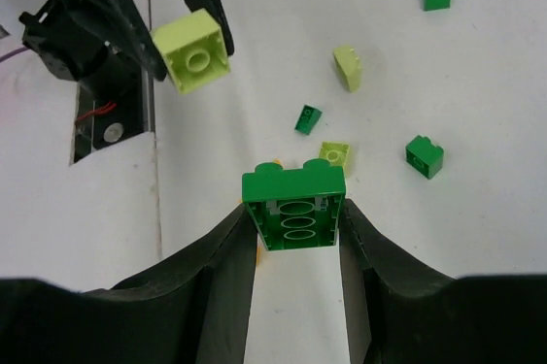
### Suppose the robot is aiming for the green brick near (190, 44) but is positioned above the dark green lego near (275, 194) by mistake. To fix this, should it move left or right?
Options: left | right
left

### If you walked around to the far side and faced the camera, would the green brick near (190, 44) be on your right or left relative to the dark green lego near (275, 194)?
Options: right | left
right

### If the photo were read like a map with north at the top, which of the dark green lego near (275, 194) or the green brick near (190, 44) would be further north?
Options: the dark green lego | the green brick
the green brick

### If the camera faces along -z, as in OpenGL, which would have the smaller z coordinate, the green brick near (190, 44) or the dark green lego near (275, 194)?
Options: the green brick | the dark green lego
the green brick

